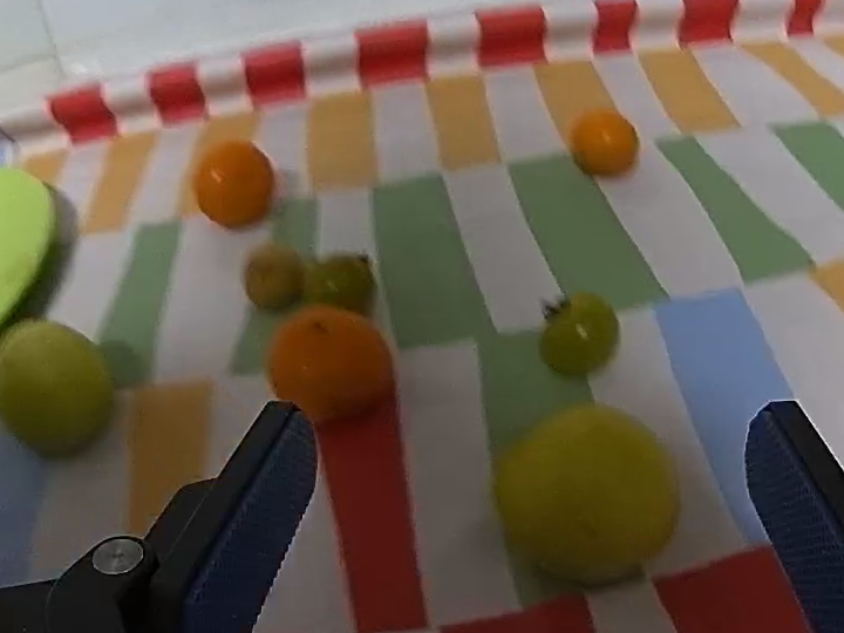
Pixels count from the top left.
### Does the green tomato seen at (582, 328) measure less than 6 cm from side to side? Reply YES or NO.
YES.

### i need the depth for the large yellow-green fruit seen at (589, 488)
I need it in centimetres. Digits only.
17.5

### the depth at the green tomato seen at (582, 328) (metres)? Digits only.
0.245

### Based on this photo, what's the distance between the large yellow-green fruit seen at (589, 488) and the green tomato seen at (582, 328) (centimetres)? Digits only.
7.6

